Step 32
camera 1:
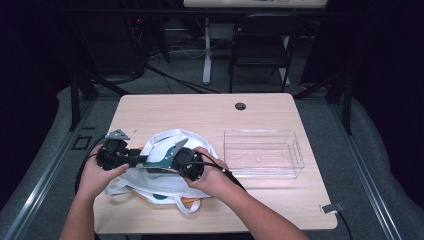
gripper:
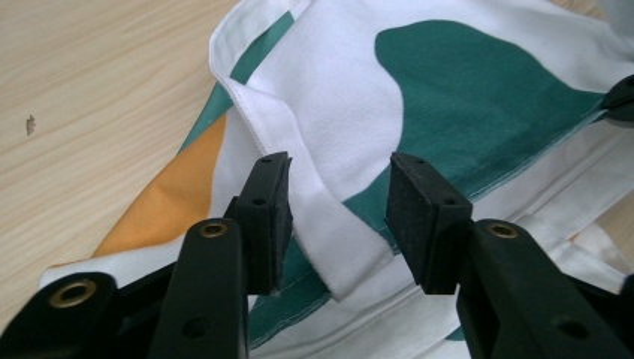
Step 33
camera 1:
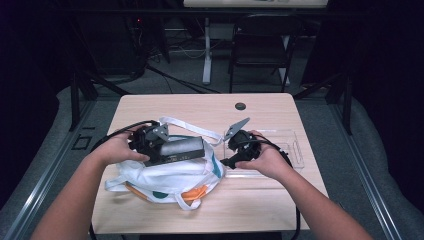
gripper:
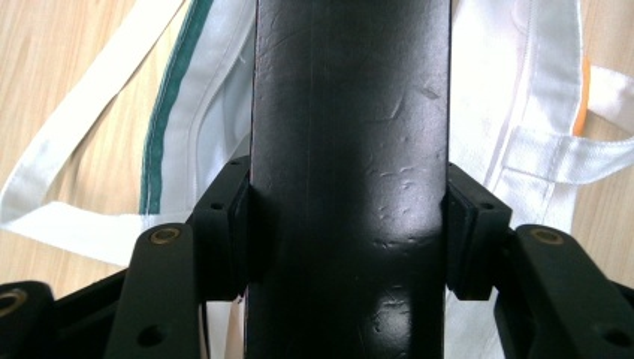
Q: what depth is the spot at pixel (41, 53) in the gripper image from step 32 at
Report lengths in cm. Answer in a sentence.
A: From where the picture was taken, the spot at pixel (41, 53) in the gripper image from step 32 is about 24.9 centimeters away.
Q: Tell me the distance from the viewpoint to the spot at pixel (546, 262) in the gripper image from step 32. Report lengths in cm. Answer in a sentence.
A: The estimated depth of the spot at pixel (546, 262) in the gripper image from step 32 from the camera is 6.3 centimeters.
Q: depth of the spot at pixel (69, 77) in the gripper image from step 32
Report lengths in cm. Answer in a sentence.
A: Measured from the camera, the spot at pixel (69, 77) in the gripper image from step 32 is 24.5 centimeters away.
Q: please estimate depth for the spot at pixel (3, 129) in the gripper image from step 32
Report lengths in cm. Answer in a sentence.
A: As far as I can tell, the spot at pixel (3, 129) in the gripper image from step 32 is 22.5 centimeters from the camera.
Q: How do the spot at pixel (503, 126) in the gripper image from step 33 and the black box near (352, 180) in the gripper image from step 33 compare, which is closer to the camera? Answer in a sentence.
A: Between the spot at pixel (503, 126) in the gripper image from step 33 and the black box near (352, 180) in the gripper image from step 33, the one that comes first in depth is the black box near (352, 180) in the gripper image from step 33.
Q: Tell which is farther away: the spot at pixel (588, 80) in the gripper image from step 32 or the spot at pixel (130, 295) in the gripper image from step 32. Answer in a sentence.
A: From the camera's viewpoint, the farther of the spot at pixel (588, 80) in the gripper image from step 32 and the spot at pixel (130, 295) in the gripper image from step 32 is the spot at pixel (588, 80) in the gripper image from step 32.
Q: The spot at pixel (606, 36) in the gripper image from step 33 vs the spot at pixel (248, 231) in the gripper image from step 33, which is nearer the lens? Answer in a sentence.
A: Weighing the spot at pixel (606, 36) in the gripper image from step 33 against the spot at pixel (248, 231) in the gripper image from step 33 for camera distance, the nearer is the spot at pixel (248, 231) in the gripper image from step 33.
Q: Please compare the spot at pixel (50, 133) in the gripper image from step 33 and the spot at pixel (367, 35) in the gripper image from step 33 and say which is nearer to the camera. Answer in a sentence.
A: Of the spot at pixel (367, 35) in the gripper image from step 33 and the spot at pixel (50, 133) in the gripper image from step 33, the one nearer the lens is the spot at pixel (367, 35) in the gripper image from step 33.
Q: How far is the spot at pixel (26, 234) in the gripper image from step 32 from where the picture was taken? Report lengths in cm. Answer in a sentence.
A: The camera's distance to the spot at pixel (26, 234) in the gripper image from step 32 comes out to 20.2 centimeters.
